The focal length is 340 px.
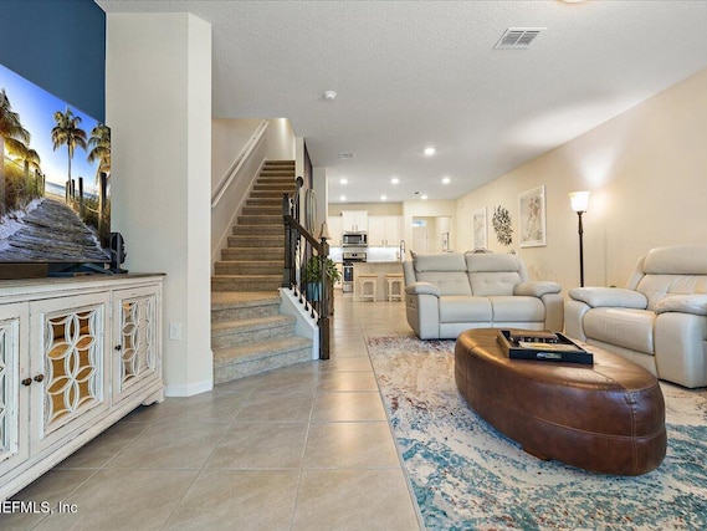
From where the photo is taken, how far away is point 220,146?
4.79 m

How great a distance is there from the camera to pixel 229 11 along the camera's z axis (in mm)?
2331

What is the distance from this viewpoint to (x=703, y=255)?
2982 mm

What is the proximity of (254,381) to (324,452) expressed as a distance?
3.88 ft

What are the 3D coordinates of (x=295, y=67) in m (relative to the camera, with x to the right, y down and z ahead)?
(-0.54, -1.80, 3.05)

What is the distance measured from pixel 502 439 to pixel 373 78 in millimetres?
3139

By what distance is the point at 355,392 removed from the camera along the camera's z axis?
2.44 m

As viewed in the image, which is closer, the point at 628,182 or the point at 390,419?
the point at 390,419

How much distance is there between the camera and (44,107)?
156cm

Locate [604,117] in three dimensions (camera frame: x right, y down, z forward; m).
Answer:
(3.05, -1.80, 4.26)

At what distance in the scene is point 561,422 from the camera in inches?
59.6

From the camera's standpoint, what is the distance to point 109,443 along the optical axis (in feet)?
5.60

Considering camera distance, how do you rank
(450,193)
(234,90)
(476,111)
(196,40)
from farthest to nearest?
(450,193) → (476,111) → (234,90) → (196,40)

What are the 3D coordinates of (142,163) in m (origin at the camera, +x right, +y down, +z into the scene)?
(-1.50, -0.72, 2.32)

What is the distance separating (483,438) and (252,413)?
1.33 meters

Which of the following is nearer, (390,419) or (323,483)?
(323,483)

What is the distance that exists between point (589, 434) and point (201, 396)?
225 centimetres

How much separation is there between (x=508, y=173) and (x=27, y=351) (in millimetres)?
7458

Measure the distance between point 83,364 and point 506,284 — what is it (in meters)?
4.50

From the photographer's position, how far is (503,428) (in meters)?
1.74

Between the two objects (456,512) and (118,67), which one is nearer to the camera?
(456,512)

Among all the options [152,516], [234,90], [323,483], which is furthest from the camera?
[234,90]

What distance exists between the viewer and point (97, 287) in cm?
159
